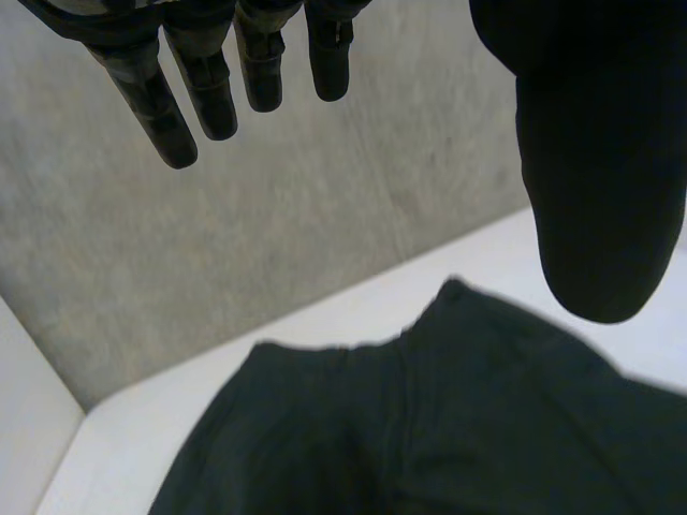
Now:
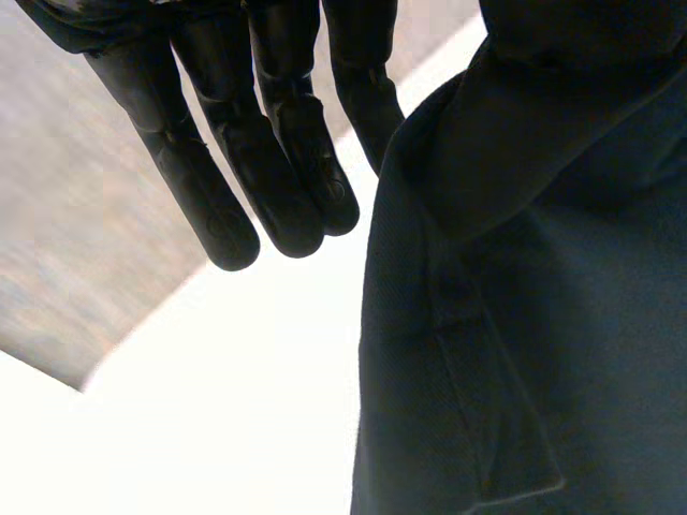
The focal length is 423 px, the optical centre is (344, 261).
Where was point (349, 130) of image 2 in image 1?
[449, 241]
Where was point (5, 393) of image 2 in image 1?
[17, 390]
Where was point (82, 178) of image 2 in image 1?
[183, 204]
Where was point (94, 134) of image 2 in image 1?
[212, 169]
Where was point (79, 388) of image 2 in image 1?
[86, 411]
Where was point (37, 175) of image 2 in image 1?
[146, 189]
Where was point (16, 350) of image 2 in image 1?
[48, 348]
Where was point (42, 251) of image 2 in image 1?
[117, 260]
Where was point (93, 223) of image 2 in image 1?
[175, 249]
